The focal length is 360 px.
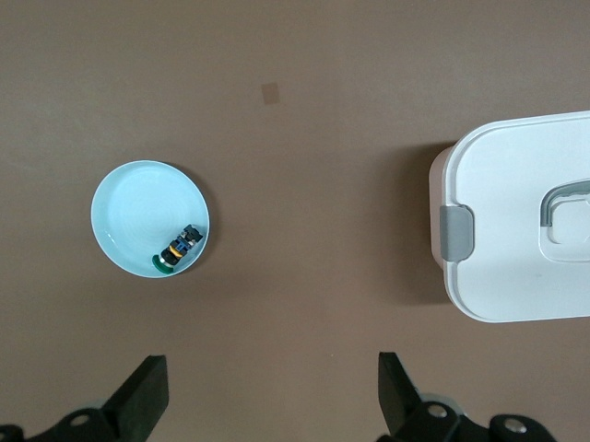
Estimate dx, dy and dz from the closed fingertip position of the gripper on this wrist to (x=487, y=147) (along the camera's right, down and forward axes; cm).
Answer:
(21.6, -14.6, 22.2)

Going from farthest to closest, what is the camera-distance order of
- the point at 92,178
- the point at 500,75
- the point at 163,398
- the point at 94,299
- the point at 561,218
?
the point at 94,299 > the point at 92,178 > the point at 500,75 > the point at 561,218 > the point at 163,398

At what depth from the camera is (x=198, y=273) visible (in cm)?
58.1

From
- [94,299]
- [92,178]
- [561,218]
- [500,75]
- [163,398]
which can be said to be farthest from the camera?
[94,299]

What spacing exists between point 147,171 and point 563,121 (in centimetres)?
54.2

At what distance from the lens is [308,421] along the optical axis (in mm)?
629

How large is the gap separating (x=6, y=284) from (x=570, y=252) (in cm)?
82.3

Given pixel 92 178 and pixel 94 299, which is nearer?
pixel 92 178

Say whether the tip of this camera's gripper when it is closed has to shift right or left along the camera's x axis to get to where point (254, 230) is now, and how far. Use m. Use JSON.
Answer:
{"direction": "left", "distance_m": 0.058}

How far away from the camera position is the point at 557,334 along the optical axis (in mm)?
588

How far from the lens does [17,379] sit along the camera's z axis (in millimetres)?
626

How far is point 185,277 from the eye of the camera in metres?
0.583

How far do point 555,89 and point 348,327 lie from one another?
0.475 metres

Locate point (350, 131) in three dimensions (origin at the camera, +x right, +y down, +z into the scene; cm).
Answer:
(7.9, -14.0, 53.5)

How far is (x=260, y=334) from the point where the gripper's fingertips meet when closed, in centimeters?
45.5

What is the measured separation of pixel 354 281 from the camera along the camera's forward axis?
1.899ft

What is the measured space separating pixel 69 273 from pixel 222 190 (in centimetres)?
29.6

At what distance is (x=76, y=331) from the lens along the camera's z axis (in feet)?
1.989

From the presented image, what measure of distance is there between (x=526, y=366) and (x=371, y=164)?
0.435 metres

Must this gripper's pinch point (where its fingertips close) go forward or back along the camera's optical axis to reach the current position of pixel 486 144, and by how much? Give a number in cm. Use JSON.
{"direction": "forward", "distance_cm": 22.1}

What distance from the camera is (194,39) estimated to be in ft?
1.690

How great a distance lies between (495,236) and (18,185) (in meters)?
0.689

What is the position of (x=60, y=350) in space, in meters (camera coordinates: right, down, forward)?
(-0.412, 0.218, 0.614)

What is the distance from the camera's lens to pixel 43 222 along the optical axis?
22.49 inches

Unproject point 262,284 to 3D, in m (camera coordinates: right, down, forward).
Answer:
(-0.058, 0.096, 0.583)

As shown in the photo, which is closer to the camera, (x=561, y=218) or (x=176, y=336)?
(x=561, y=218)

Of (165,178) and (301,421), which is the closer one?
(165,178)
